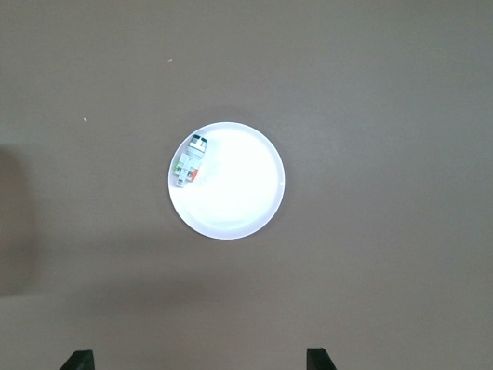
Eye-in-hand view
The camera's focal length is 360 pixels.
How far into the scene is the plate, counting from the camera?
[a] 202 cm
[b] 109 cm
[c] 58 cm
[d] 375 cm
c
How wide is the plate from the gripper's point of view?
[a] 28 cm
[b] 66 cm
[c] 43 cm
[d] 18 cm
d
